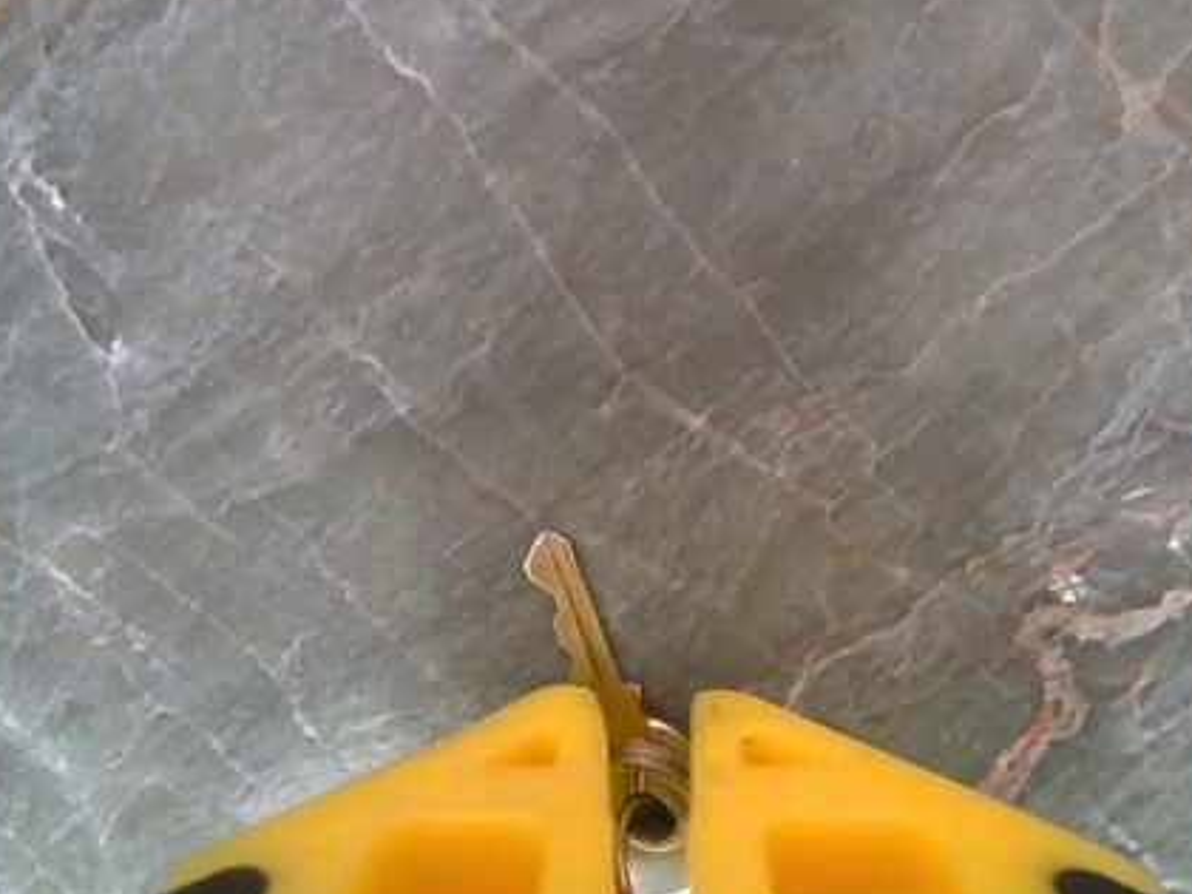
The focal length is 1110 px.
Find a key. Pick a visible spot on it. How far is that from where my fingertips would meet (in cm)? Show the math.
Where the fingertips would meet: at (660, 748), depth ≈ 9.3 cm
Key: at (552, 566), depth ≈ 9.2 cm
Forward = object depth − fingertip depth = 9.2 − 9.3 = -0.1 cm
Right of the fingertips ≈ -0.9 cm
Down from the fingertips ≈ -1.6 cm
Straight-line distance = √(forward² + right² + down²) = √((-0.1)² + (-0.9)² + (-1.6)²) = 1.8 cm
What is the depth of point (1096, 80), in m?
0.082
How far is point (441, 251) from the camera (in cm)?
8.8
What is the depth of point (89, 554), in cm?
9.5
